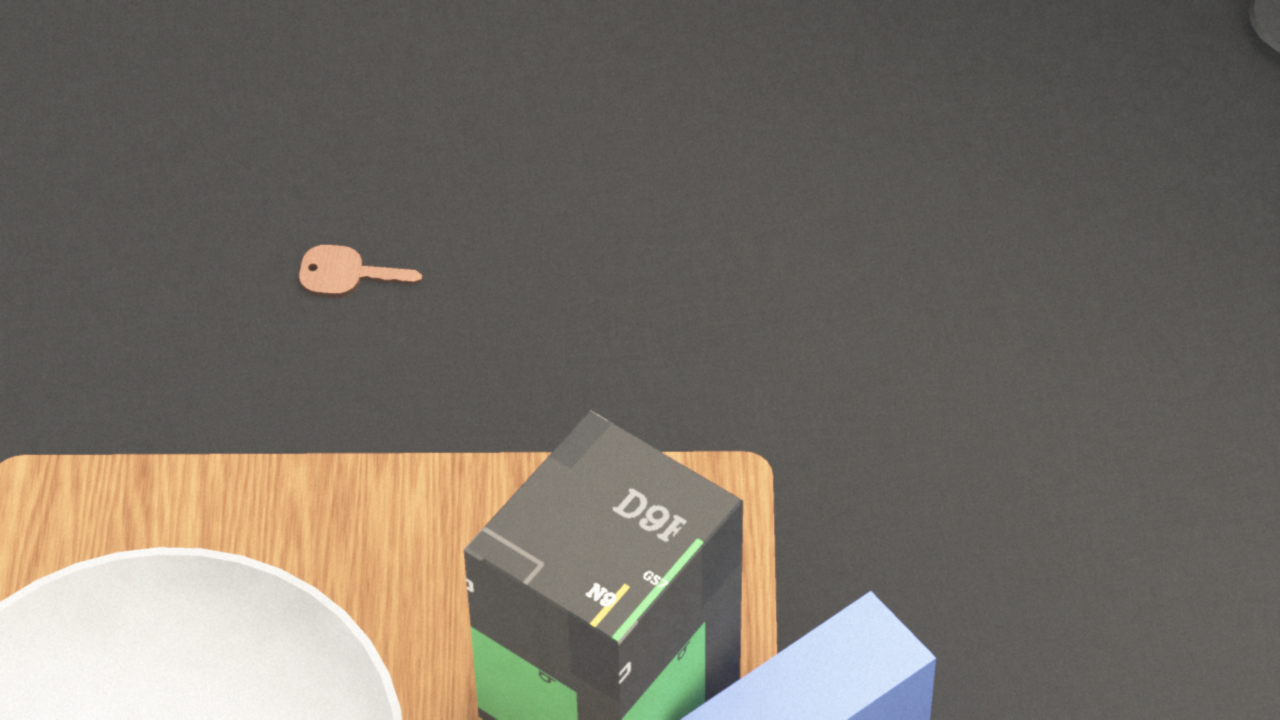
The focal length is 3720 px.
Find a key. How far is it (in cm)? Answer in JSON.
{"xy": [344, 272], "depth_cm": 148.2}
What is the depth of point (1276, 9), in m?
1.55
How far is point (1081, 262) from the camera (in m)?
1.48
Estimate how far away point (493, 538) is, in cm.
125.0
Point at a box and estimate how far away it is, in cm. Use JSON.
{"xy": [606, 586], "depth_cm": 123.8}
